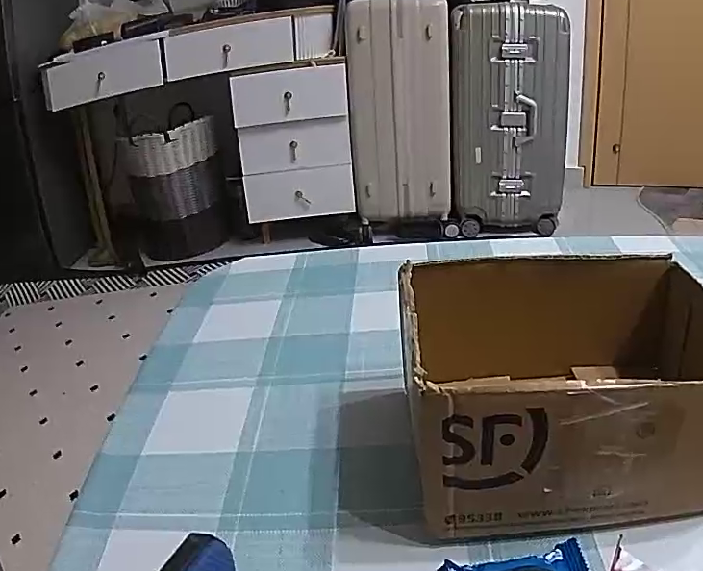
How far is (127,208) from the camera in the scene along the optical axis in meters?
2.034

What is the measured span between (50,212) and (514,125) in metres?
1.557

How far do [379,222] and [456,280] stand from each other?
4.922ft

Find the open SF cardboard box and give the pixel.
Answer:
(588, 384)

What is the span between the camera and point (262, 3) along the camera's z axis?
1662mm

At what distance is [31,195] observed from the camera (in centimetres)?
181.1

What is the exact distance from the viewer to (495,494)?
286mm

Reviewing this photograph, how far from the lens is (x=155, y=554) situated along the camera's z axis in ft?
1.068

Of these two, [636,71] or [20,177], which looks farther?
[636,71]

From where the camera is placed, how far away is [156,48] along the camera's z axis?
1.620 metres

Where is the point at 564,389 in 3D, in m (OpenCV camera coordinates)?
(0.098, 0.047, 0.257)

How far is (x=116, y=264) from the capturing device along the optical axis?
1.983 metres

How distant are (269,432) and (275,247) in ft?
5.016

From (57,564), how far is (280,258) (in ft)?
1.472

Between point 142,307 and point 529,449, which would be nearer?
point 529,449

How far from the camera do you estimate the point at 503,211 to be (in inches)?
70.89

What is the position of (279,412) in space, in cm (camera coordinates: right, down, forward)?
(-5.6, 9.4, 43.9)

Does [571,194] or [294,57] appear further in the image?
[571,194]
